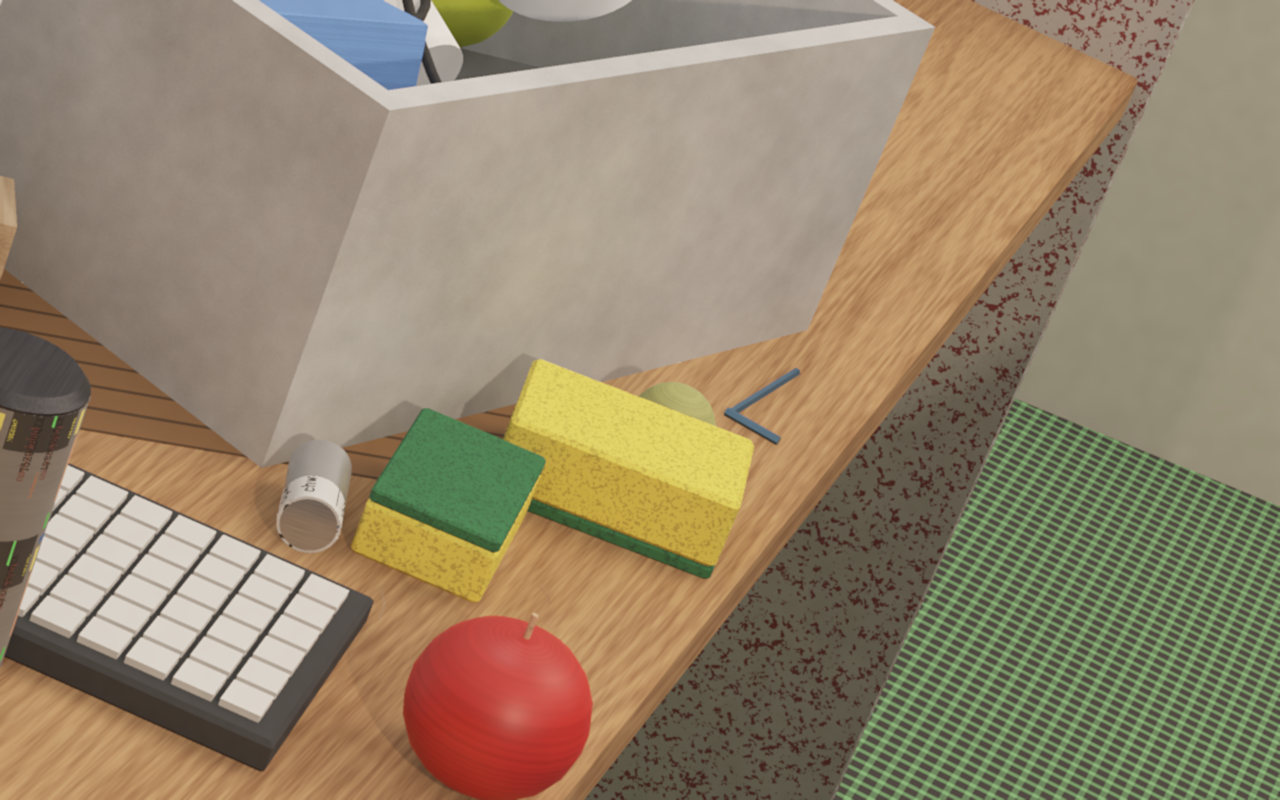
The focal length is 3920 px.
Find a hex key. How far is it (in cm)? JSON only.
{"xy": [753, 399], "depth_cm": 183.6}
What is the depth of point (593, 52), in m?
1.971
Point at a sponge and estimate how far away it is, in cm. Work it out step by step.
Position in the image: (448, 505)
Endpoints: (380, 475), (515, 532)
Size in pixels = √((515 − 380)² + (532 − 475)²) = 147 px
Actual size ≈ 5.9 cm
Distance = focal length × actual size ÷ size in pixels = 3920 × 5.9 ÷ 147 = 157.3 cm
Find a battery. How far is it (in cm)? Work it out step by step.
Position in the image: (314, 496)
Endpoints: (283, 489), (345, 503)
Size in pixels = √((345 − 283)² + (503 − 489)²) = 64 px
Actual size ≈ 2.6 cm
Distance = focal length × actual size ÷ size in pixels = 3920 × 2.6 ÷ 64 = 159.2 cm
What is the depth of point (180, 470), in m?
1.596
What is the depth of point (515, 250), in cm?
168.0
